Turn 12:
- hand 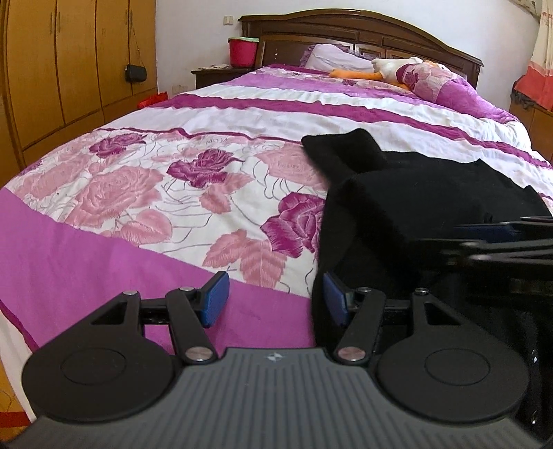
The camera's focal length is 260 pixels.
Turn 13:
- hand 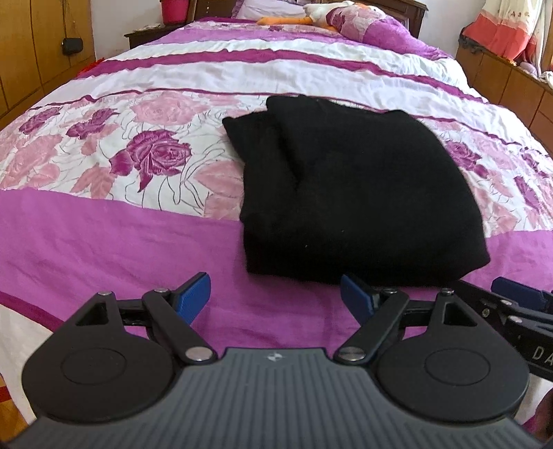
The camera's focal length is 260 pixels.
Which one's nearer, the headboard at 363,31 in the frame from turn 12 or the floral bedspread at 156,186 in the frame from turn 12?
the floral bedspread
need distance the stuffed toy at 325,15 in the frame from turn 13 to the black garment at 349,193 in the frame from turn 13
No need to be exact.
1551 mm
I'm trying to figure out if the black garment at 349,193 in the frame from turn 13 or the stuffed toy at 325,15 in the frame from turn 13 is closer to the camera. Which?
the black garment
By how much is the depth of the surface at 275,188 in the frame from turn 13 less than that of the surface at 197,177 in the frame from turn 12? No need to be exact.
115 mm
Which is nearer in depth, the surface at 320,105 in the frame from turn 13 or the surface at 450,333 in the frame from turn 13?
the surface at 450,333 in the frame from turn 13
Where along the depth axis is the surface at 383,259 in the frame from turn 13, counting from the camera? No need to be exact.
152 mm
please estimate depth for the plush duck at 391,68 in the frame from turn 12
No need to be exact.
1264 mm
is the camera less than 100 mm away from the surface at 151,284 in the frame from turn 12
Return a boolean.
false
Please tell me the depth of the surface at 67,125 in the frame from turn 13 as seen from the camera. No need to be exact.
308 mm
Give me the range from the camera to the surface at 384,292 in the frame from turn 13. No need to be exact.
101 mm
